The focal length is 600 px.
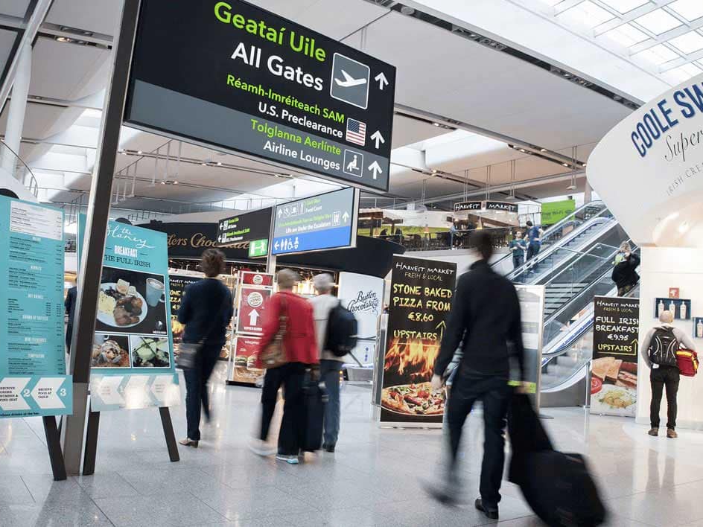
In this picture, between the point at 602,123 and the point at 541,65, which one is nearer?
the point at 541,65

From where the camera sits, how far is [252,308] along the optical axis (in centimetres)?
1021

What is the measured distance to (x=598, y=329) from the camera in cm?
983

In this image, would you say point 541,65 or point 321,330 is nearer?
point 321,330

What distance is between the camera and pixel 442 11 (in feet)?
32.4

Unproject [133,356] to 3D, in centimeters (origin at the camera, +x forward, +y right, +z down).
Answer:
(417, -151, 64)

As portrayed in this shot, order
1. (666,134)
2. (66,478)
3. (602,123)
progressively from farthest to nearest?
(602,123) > (666,134) > (66,478)

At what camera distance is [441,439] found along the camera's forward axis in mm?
6208

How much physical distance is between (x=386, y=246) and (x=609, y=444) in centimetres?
1175

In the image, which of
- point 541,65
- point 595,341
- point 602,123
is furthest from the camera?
point 602,123

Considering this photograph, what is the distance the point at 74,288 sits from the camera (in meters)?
6.91

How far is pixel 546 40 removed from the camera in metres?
11.3

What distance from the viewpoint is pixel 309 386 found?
4.57 meters

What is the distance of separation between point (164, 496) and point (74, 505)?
0.48 meters

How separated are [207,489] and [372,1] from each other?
8.28m

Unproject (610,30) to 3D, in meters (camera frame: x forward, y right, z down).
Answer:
(12.01, 5.10, -4.59)

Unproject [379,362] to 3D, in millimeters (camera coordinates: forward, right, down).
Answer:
(8665, 398, 1414)

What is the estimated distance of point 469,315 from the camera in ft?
11.5

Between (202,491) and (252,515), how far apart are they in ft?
1.69

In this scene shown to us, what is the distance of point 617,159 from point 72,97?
12.9 m

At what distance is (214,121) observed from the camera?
12.7ft

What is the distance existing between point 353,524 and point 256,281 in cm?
752
